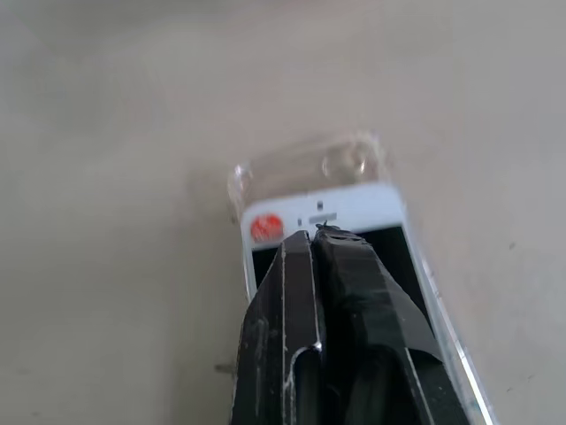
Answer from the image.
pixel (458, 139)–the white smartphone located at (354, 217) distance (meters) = 0.05
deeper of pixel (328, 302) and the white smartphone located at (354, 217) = white smartphone located at (354, 217)
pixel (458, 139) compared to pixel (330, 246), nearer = pixel (330, 246)
